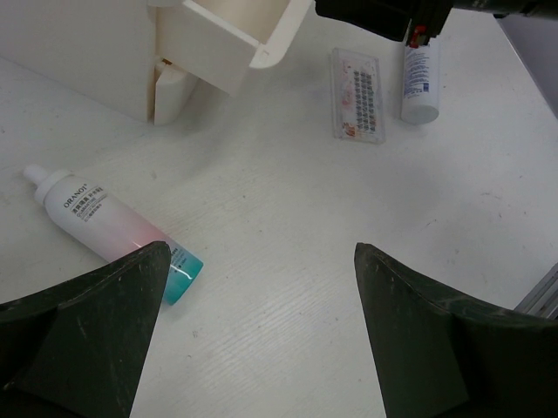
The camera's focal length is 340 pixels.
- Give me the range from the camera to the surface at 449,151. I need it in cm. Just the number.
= 45.9
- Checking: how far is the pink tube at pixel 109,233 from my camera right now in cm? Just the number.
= 26.1
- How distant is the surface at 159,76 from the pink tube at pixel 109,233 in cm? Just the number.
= 12.9
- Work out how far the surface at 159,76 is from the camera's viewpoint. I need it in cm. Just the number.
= 26.6
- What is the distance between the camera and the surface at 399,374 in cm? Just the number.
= 9.7
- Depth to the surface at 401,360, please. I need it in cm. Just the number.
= 9.5
